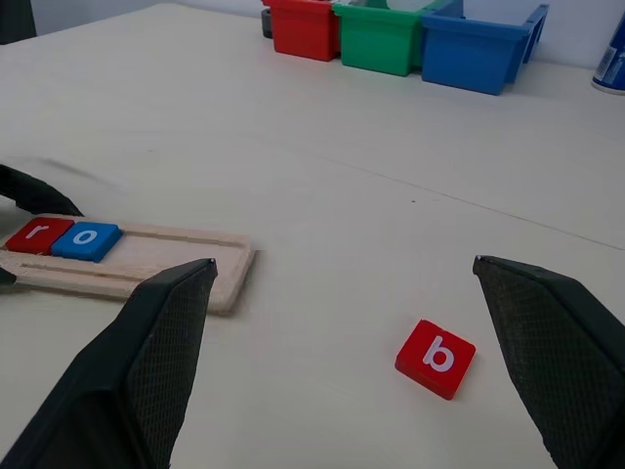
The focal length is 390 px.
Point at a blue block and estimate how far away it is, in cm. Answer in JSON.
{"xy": [88, 241], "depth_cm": 24.9}
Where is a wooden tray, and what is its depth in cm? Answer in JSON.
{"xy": [148, 248], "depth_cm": 25.9}
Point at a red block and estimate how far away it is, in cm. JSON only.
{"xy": [435, 357], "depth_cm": 19.1}
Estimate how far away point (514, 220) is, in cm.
28.3
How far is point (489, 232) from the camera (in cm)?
27.3
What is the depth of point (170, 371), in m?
0.07
